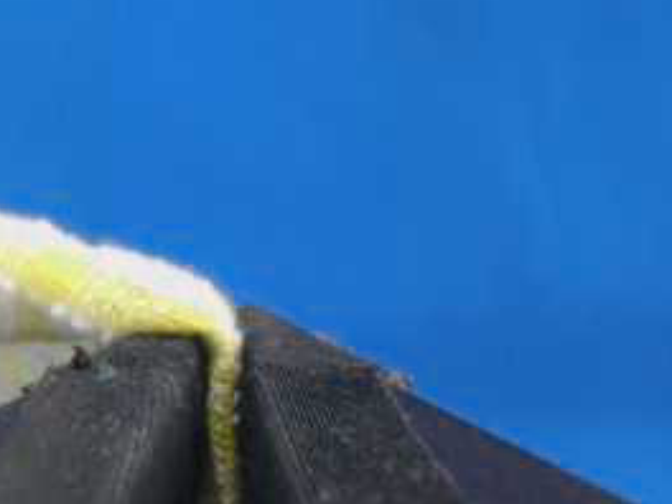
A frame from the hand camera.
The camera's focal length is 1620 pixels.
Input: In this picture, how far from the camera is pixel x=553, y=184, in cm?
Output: 35.2 cm.
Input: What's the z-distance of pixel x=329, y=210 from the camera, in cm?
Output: 33.7 cm.
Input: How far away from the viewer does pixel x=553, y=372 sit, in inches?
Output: 13.2 in.
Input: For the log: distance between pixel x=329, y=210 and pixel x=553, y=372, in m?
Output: 0.057 m.
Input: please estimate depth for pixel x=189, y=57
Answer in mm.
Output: 343 mm.
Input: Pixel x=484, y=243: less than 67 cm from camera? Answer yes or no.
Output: Yes.
